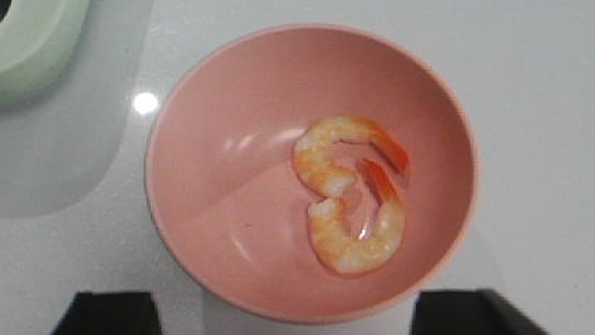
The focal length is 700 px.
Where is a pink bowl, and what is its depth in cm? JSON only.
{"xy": [227, 199], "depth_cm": 32.9}
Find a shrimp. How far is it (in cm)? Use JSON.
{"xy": [348, 256], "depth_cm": 31.2}
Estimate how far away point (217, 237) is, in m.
0.32
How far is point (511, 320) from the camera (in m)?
0.10
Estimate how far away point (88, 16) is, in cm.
39.4
